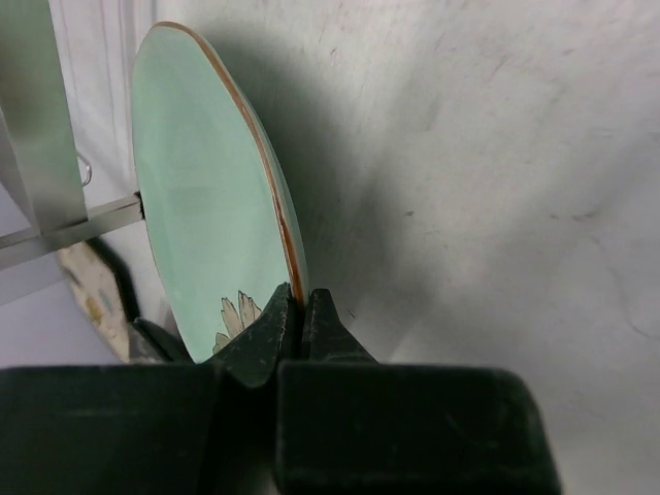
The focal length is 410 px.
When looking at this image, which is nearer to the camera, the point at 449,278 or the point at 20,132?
the point at 449,278

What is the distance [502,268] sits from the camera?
0.434 feet

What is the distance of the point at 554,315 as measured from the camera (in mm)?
126

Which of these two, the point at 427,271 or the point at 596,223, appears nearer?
the point at 596,223

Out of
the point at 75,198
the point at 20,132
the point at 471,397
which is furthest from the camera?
the point at 75,198

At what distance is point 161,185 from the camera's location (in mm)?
252

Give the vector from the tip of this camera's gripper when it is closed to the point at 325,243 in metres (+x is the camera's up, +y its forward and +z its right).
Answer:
(0.020, 0.039, 0.007)

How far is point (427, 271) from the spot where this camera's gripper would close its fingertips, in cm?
4.6

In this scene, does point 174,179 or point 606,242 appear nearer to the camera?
point 606,242

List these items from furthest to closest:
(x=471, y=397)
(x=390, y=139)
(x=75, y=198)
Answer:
(x=75, y=198) > (x=390, y=139) > (x=471, y=397)

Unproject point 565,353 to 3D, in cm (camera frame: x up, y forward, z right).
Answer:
(-3.3, 12.9, 7.8)

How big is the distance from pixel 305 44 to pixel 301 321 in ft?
0.34

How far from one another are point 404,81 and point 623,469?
14.5 centimetres

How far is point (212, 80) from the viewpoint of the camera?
6.58 inches

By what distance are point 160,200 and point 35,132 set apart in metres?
0.07

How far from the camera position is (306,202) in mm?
185

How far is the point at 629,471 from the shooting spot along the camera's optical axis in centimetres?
13.1

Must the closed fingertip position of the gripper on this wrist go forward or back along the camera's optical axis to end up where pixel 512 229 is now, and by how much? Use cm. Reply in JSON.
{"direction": "back", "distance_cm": 2.5}

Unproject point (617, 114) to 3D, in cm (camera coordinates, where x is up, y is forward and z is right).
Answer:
(3.2, 9.5, 7.0)

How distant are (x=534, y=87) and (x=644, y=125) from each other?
2.6cm

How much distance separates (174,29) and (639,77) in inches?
6.16

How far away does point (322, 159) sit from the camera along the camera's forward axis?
0.17m

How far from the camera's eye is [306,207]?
18.7cm

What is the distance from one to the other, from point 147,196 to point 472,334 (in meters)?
0.22

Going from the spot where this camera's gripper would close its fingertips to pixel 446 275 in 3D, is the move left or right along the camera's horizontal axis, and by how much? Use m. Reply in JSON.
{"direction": "right", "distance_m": 0.051}

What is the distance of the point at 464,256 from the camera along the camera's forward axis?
14.0 centimetres

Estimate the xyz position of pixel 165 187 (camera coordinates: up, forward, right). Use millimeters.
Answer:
(40, 249, -97)
